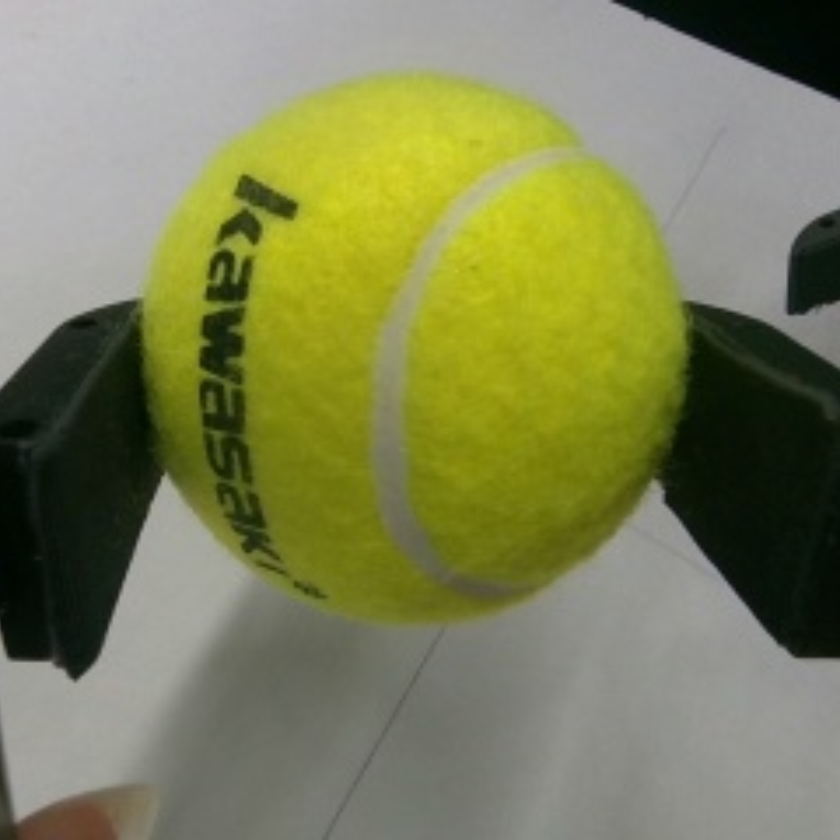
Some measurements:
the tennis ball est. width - 54 mm
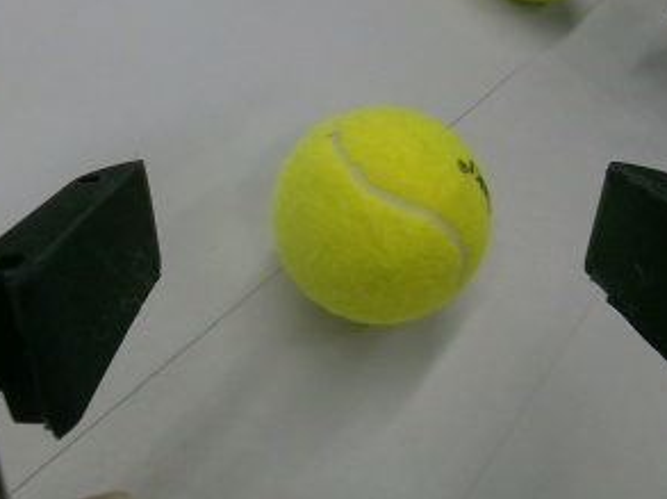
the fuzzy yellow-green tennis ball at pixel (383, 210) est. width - 60 mm
